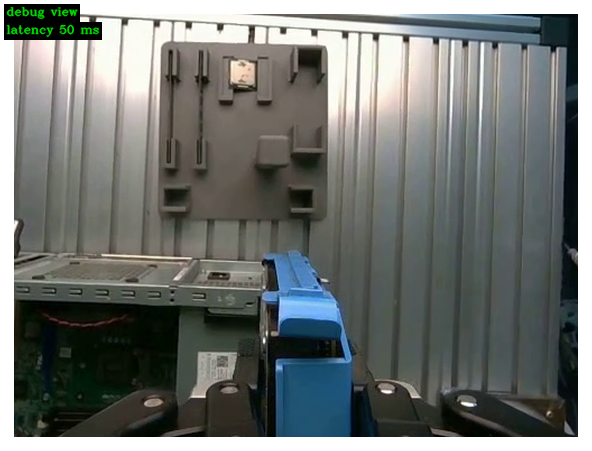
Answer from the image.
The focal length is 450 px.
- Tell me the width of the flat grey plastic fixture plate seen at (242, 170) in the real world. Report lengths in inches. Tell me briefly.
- Probably around 8.0 inches.
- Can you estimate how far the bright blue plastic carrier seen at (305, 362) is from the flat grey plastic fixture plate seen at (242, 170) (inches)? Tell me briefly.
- 17.3 inches or so.
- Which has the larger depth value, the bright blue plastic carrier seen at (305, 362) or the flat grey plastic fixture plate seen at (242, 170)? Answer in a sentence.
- It's the flat grey plastic fixture plate.
